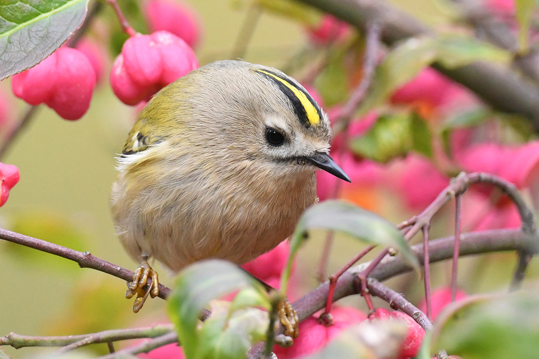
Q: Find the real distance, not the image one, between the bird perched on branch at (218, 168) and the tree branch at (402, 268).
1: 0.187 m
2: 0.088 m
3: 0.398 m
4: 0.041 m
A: 4: 0.041 m
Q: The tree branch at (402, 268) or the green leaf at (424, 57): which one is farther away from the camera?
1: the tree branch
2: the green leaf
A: 2: the green leaf
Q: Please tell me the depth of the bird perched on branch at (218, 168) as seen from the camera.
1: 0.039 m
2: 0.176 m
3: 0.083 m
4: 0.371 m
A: 2: 0.176 m
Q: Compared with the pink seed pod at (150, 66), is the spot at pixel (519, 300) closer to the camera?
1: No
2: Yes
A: 2: Yes
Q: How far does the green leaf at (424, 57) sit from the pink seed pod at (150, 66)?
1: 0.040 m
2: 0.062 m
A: 2: 0.062 m
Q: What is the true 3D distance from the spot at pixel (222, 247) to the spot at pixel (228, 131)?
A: 0.023 m
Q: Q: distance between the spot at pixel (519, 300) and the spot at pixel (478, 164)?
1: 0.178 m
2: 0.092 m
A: 2: 0.092 m
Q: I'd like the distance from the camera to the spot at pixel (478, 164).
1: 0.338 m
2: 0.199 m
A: 2: 0.199 m
